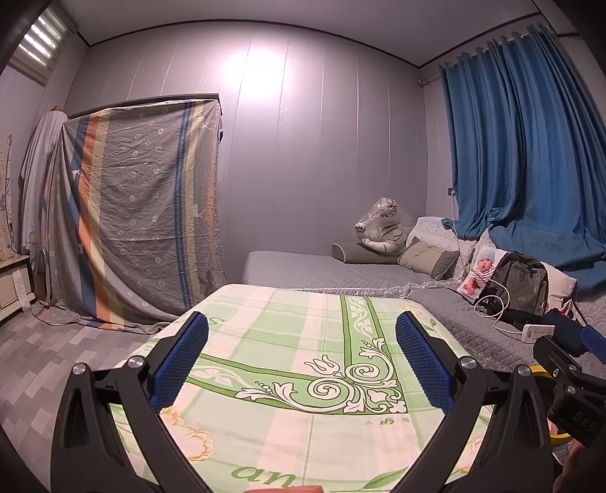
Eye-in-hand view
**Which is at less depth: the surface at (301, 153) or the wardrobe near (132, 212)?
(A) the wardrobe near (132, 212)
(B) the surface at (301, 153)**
(A) the wardrobe near (132, 212)

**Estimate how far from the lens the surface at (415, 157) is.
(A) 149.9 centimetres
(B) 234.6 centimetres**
(B) 234.6 centimetres

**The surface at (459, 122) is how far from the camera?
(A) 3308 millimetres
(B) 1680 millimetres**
(B) 1680 millimetres

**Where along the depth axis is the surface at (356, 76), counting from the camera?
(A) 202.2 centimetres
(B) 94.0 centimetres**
(A) 202.2 centimetres

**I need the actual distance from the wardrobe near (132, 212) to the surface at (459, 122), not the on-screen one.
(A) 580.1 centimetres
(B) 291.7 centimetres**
(B) 291.7 centimetres

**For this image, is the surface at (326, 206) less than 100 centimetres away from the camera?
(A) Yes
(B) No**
(B) No

